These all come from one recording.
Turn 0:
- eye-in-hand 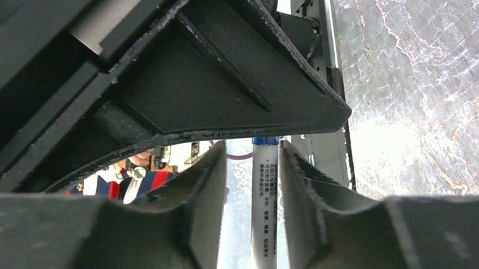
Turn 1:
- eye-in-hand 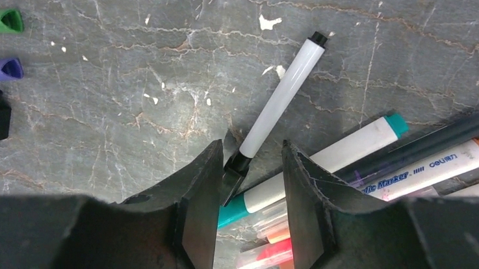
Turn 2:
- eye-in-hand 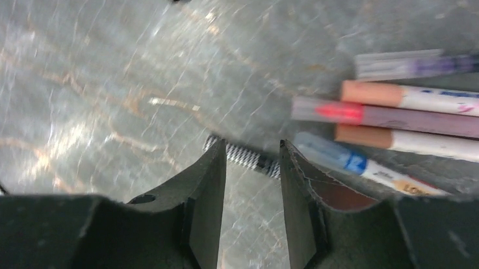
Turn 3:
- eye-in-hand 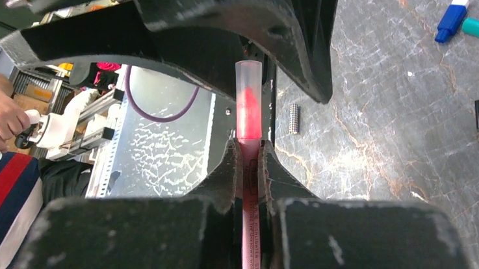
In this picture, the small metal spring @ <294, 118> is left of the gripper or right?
right
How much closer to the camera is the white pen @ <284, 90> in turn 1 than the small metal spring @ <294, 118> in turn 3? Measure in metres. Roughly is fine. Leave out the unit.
0.19
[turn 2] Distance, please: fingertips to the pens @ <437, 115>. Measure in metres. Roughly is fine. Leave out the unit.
0.10
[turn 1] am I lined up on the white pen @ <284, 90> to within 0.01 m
nope
